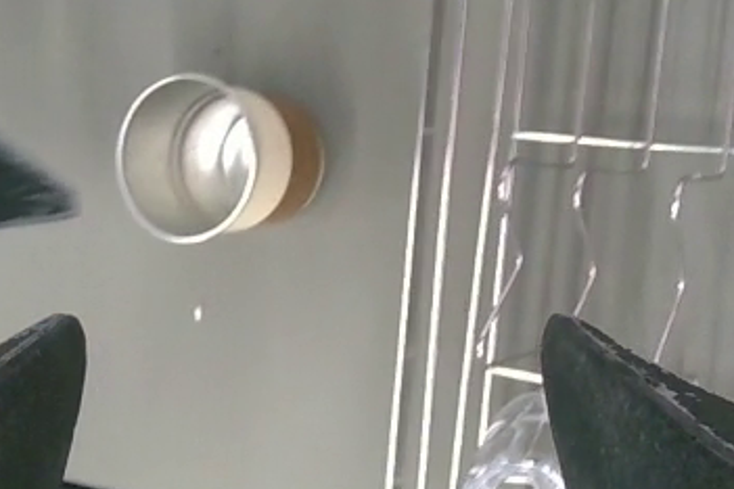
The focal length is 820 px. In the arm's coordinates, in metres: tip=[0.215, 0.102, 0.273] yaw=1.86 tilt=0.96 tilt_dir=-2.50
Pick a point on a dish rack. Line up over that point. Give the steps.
Dish rack: pixel (724, 157)
Where the gripper would land: (563, 265)
Offset right in the image ~ 0.069 m
Offset up in the image ~ 0.048 m
Image right, in the arm's axes = (cos(yaw), sin(yaw)) = (cos(1.86), sin(1.86)) = (-0.285, 0.958)
Image up, in the arm's axes = (-sin(yaw), cos(yaw)) = (-0.958, -0.285)
Move = offset right * image right + offset up * image up = 0.069 * (-0.285, 0.958) + 0.048 * (-0.958, -0.285) = (-0.066, 0.052) m
New position = tip + move = (0.215, 0.102) + (-0.066, 0.052) = (0.149, 0.154) m
Distance to move = sqrt((-0.066)**2 + 0.052**2) = 0.084 m
Already lined up (within 0.02 m)? 0.084 >= 0.02, so no
